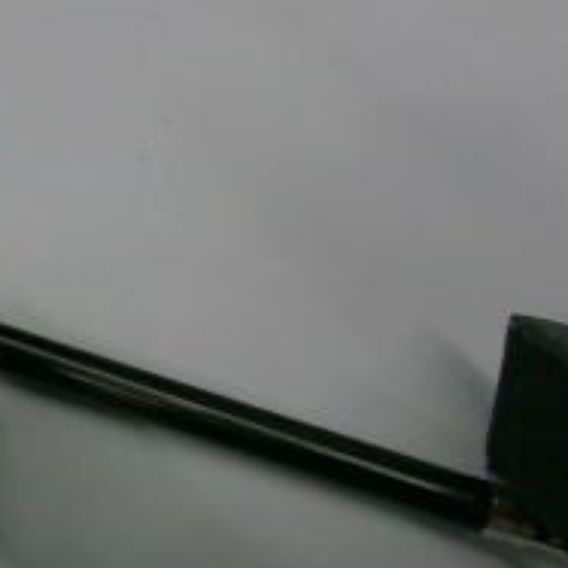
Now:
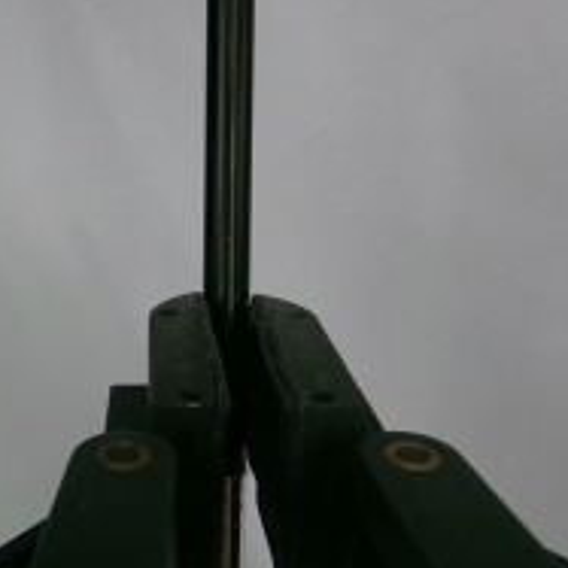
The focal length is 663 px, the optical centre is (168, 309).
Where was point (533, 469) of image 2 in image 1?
[368, 278]
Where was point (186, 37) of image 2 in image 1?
out of view
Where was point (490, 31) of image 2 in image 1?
out of view
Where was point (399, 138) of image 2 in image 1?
out of view
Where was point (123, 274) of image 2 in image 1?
out of view
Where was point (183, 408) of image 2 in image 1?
on the gripper
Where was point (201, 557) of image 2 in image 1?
on the gripper
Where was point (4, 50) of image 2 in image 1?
out of view
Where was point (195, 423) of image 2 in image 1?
on the gripper
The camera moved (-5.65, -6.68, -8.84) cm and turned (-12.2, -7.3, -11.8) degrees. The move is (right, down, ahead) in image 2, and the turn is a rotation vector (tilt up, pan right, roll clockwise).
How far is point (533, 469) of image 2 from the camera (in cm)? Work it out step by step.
Match in image 1: (368, 278)
Lens distortion: small
Corrected for the turn = (368, 278) rotated by (12.2, 7.3, 11.8) degrees = (489, 183)
Shift in y = 183 - 469 = -286 px
Pixels from centre = 183 - 309 = -126 px
Depth = (focal length * move down - pixels from centre * move ahead) / shift = (663 * (-6.68) - (-126) * (-8.84)) / (-286) = (-4428.84 - 1113.84) / (-286) = -5542.68 / (-286) = 19.4 cm
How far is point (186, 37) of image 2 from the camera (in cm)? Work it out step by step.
Match in image 1: out of view, so can't triangulate
Depth: about 22.8 cm
